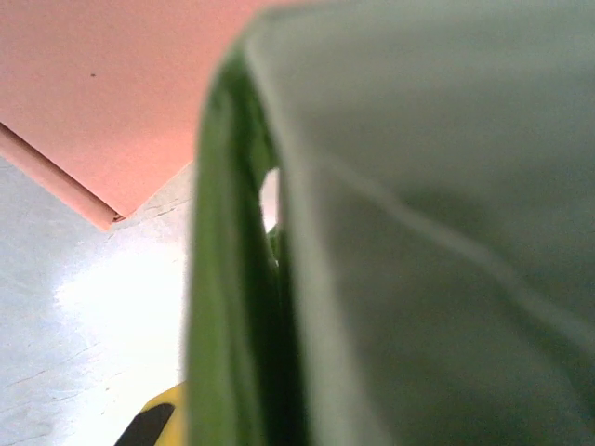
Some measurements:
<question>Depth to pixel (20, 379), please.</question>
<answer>~17.7 cm.</answer>
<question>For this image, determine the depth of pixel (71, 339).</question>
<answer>~18.0 cm.</answer>
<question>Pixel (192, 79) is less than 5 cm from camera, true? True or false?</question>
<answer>False.</answer>
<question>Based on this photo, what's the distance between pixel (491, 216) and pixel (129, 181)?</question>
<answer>~13.1 cm.</answer>
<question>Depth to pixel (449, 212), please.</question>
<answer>~13.7 cm.</answer>
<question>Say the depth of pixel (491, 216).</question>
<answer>~13.8 cm.</answer>
